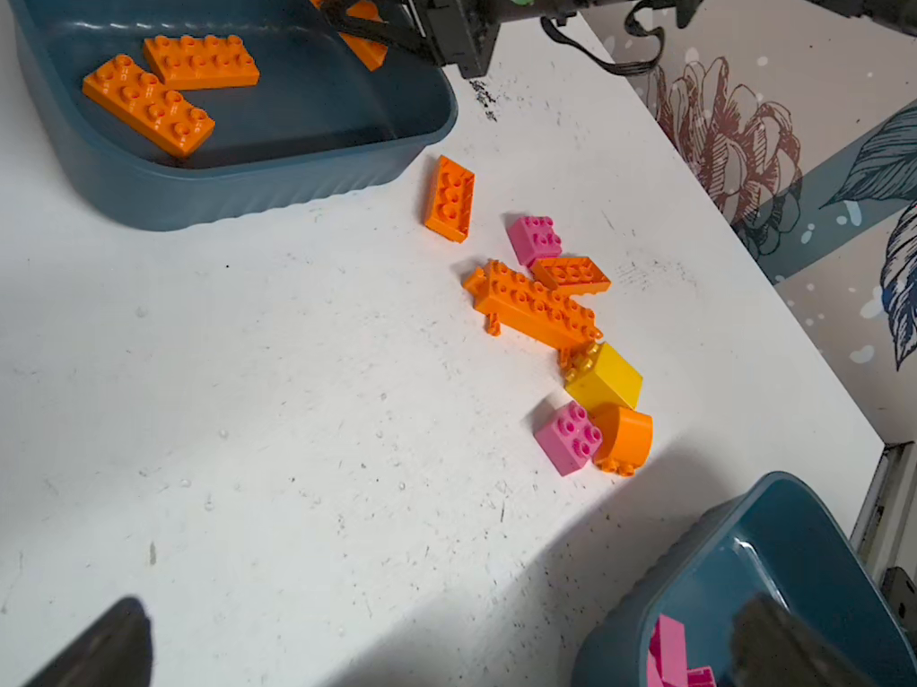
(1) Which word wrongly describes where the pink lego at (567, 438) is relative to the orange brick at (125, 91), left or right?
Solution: left
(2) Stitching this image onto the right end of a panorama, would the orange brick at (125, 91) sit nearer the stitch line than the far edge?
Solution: yes
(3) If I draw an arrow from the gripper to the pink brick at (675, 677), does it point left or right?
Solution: right
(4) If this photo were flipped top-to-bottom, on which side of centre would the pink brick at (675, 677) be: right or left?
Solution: right
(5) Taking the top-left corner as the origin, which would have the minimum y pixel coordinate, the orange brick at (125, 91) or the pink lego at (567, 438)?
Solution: the orange brick
